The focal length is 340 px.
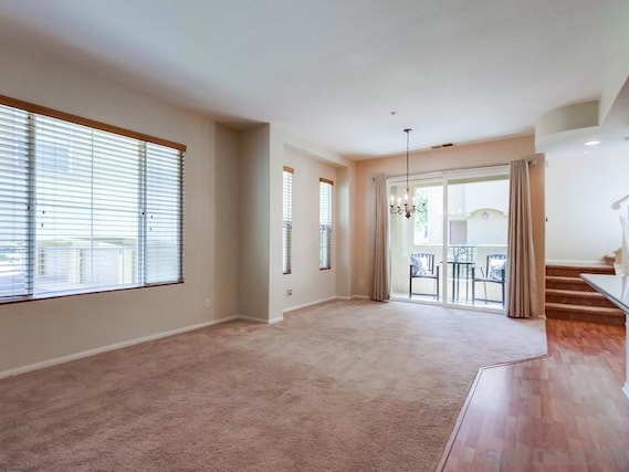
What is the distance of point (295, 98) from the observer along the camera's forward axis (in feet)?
13.6

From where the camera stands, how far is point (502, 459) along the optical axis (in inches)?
78.9

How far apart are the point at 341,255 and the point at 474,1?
5.23 metres

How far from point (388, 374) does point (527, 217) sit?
3.93m

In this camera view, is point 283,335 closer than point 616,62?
No

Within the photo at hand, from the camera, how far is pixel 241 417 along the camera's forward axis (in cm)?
235

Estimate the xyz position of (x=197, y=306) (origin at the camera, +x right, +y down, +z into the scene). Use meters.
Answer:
(-1.62, 0.98, 4.67)

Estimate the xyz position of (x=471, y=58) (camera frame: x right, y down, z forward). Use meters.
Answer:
(1.43, -1.63, 3.21)

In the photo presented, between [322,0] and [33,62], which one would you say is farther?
[33,62]

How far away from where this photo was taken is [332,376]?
10.2 feet

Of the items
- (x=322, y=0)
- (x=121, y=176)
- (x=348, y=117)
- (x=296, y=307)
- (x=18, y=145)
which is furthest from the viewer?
(x=296, y=307)

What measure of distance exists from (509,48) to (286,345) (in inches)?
144

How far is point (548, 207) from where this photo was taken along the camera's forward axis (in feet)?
26.5

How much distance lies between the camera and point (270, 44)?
296 cm

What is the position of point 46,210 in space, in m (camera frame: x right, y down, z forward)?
(-2.58, -0.24, 3.19)

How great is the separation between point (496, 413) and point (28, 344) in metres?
3.98

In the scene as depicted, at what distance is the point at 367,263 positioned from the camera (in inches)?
282

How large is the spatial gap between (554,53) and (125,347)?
517 centimetres

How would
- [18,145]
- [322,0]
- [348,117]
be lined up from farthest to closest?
[348,117] → [18,145] → [322,0]

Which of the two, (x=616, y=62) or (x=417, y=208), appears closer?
(x=616, y=62)

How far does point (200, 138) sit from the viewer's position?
472 centimetres

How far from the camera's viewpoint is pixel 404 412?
2.47 m

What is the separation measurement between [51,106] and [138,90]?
0.93m
